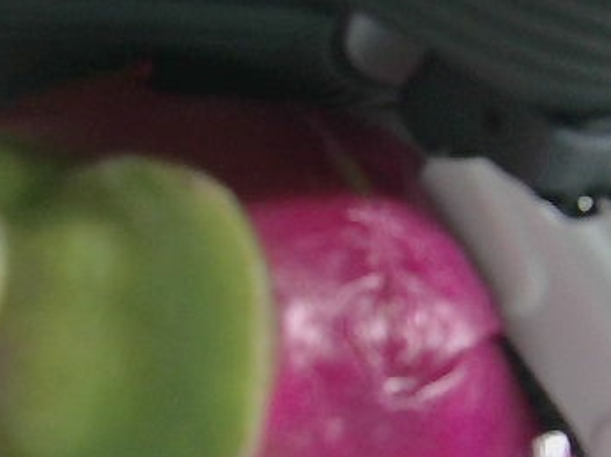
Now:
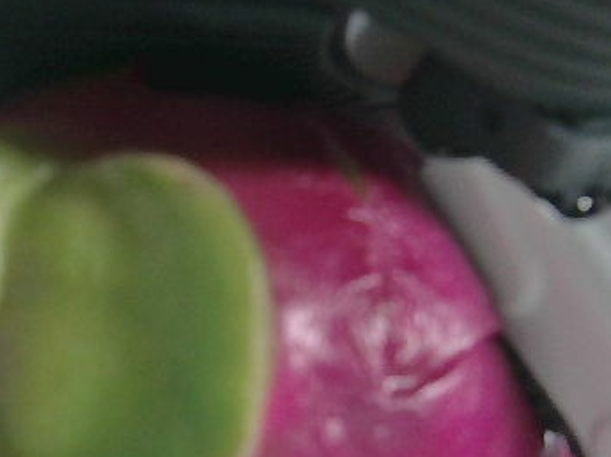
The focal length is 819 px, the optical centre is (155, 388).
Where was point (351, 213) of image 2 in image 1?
moved
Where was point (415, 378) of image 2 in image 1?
moved
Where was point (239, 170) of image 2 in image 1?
moved
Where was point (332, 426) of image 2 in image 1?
moved
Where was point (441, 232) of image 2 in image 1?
moved
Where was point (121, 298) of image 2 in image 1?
moved
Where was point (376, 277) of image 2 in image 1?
moved
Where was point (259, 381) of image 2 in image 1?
moved
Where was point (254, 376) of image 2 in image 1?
moved
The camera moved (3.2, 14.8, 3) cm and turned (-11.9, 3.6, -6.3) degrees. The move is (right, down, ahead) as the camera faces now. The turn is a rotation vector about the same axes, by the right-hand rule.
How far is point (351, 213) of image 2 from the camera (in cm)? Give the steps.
Match in image 1: it moved, so can't triangulate
Depth by eye ≈ 8.0 cm
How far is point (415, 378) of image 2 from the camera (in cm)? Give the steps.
Match in image 1: it moved, so can't triangulate
Depth by eye ≈ 8.0 cm
